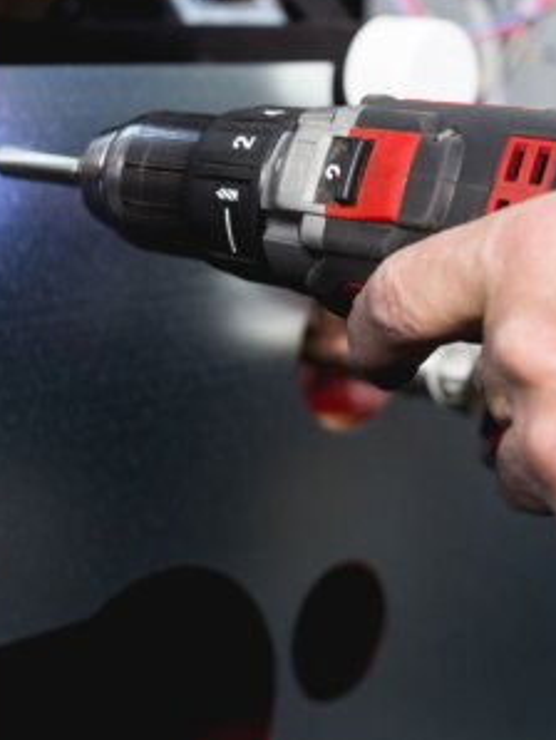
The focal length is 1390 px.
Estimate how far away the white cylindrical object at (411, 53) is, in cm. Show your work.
Edges: (344, 59), (479, 58)
Actual size ~ 5.8 cm
Size in the image = sqrt((479 - 344)**2 + (59 - 58)**2) = 135 px
Distance from the camera = focal length * actual size / size in the image = 1390 * 5.8 / 135 = 59.7 cm
